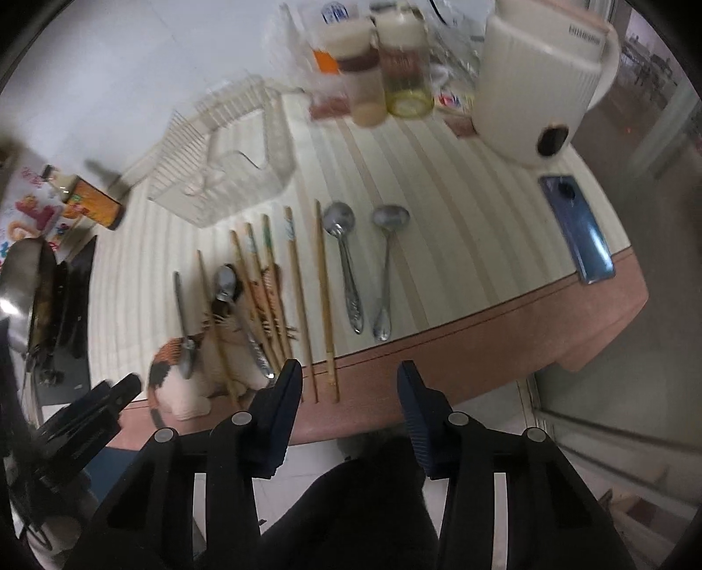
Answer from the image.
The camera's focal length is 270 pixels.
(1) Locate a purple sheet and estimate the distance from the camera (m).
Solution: no purple sheet in view
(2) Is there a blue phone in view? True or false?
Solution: true
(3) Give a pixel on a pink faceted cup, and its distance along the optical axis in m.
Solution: not in frame
